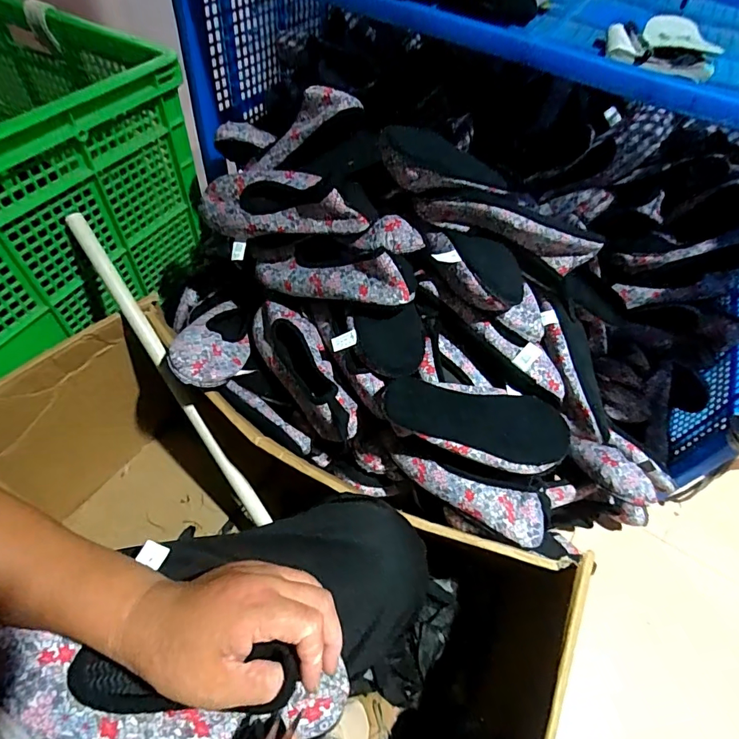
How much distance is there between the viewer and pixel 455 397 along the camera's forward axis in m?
0.56

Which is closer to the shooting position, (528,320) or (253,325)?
(528,320)

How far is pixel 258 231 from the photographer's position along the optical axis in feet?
1.96

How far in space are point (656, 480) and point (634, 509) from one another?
0.08 meters

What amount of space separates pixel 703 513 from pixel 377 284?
33.89 inches

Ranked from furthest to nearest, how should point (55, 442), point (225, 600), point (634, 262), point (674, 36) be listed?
point (634, 262) > point (55, 442) > point (674, 36) > point (225, 600)

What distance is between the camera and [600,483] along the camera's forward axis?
0.68 meters

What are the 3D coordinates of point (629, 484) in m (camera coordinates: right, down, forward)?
(0.384, 0.169, 0.660)

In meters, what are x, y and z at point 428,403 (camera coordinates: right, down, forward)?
(0.072, 0.041, 0.543)

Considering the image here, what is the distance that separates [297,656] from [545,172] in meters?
0.93

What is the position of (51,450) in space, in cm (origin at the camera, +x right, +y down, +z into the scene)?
(-49.1, 12.5, 69.1)

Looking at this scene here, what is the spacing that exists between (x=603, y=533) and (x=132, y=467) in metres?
0.89

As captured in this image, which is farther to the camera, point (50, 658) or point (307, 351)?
point (307, 351)

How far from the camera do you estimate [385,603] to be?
37.3cm

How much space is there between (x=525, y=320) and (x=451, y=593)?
0.43 metres

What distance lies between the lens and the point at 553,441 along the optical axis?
560 millimetres

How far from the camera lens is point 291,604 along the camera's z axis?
0.932ft

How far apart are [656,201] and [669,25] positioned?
0.823ft

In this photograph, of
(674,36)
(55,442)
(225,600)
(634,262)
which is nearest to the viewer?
(225,600)

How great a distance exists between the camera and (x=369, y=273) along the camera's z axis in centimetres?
56.3

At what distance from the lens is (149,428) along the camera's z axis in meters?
0.81

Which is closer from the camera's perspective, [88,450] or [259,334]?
[259,334]

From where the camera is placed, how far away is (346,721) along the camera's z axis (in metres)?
0.58
